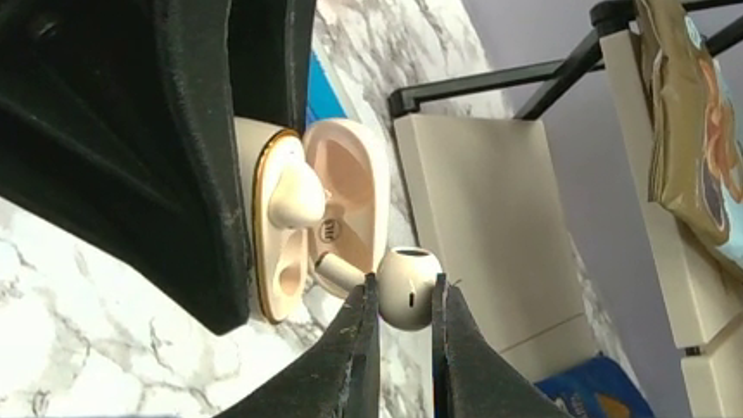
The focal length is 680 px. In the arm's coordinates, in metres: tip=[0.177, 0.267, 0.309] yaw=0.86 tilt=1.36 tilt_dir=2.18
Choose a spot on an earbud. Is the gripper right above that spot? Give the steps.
Earbud: at (296, 208)
Spot straight below the gripper: (408, 297)
Gap right in the image: about -0.019 m
Gap up in the image: about 0.021 m
Image right, in the arm's axes = (cos(yaw), sin(yaw)) = (cos(0.86), sin(0.86)) = (0.652, 0.758)
Image up, in the arm's axes = (-sin(yaw), cos(yaw)) = (-0.758, 0.652)
Move = gap right * image right + gap up * image up = -0.019 * (0.652, 0.758) + 0.021 * (-0.758, 0.652) = (-0.028, -0.001) m
Target = tip + move = (0.177, 0.267) + (-0.028, -0.001) = (0.149, 0.266) m
Distance to move = sqrt((-0.028)^2 + (-0.001)^2) = 0.028 m
Lined up (within 0.02 m)? 0.028 >= 0.02, so no
